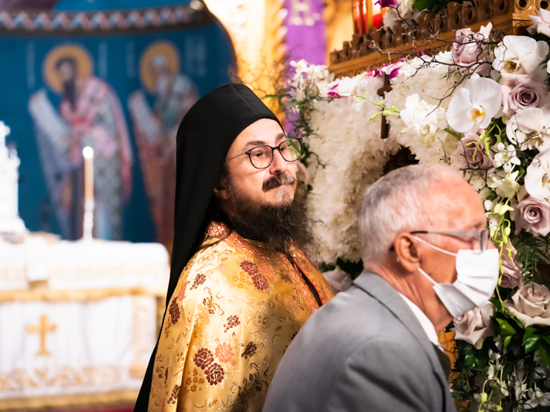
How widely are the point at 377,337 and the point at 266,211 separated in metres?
0.83

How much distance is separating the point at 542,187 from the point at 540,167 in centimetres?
5

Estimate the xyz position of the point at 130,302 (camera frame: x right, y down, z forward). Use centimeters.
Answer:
(-115, 77, 432)

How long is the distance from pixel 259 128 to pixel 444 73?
2.04ft

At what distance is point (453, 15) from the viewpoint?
5.77 ft

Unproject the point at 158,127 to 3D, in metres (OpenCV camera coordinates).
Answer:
(-1.18, -0.80, 5.55)

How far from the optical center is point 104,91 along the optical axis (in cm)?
554

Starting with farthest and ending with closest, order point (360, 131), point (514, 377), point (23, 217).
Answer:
1. point (23, 217)
2. point (360, 131)
3. point (514, 377)

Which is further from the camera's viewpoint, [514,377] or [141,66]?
[141,66]

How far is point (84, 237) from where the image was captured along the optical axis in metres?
5.34

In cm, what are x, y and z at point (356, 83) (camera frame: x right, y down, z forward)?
(32, -49, 217)

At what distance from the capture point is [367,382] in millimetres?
1104

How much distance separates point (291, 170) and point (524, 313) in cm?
85

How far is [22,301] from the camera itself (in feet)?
13.4

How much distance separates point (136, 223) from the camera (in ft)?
18.3

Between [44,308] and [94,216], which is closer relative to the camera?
[44,308]

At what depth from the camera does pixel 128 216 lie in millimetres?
5556

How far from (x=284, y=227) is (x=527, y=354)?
0.83m

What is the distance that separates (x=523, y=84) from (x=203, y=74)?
14.1 feet

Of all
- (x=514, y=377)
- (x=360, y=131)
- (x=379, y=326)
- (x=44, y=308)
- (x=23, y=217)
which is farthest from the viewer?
(x=23, y=217)

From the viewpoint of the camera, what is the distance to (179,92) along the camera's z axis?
5519 millimetres

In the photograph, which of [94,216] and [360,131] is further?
[94,216]

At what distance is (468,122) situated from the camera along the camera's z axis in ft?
4.78
